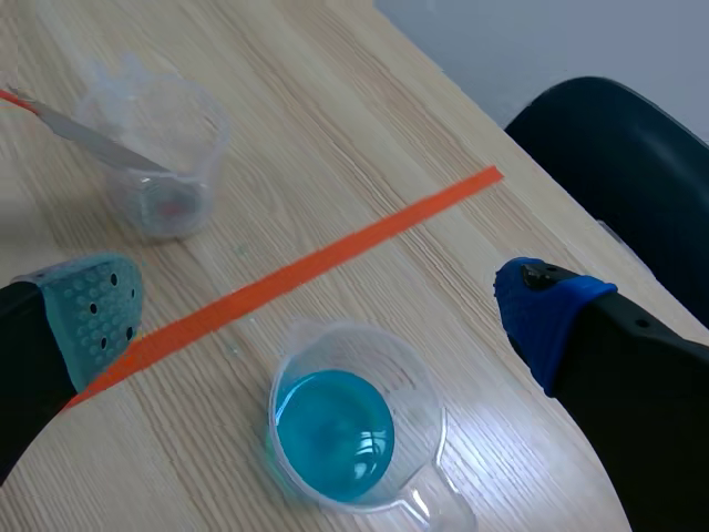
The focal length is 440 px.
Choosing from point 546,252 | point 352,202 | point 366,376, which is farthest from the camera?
point 546,252

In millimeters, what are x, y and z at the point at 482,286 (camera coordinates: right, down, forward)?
(111, 21, 398)

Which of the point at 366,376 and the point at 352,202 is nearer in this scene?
the point at 366,376

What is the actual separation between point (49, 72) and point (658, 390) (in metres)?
0.503

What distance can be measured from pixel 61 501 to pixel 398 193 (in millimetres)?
345

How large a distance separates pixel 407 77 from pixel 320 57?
0.356 ft

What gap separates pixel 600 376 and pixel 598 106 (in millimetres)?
556

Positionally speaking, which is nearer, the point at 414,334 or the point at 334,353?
the point at 334,353

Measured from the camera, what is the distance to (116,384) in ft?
0.903

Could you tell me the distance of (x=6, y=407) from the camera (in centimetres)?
7.5

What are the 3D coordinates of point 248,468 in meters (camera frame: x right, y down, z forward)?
(-0.071, 0.129, 0.271)

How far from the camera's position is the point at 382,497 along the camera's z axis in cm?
26.7

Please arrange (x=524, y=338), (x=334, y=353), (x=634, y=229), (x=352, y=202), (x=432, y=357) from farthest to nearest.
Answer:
1. (x=634, y=229)
2. (x=352, y=202)
3. (x=432, y=357)
4. (x=334, y=353)
5. (x=524, y=338)

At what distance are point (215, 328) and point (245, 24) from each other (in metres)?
0.381

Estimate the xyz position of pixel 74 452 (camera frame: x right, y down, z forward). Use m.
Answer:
(-0.168, 0.111, 0.250)

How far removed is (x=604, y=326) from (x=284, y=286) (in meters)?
0.286

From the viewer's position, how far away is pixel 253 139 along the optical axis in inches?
16.38

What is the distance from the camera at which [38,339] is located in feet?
0.261

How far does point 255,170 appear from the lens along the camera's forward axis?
397 millimetres

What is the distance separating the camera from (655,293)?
1.494ft

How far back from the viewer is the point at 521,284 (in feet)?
0.333

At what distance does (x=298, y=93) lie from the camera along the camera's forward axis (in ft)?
1.530

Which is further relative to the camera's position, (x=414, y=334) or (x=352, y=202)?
(x=352, y=202)
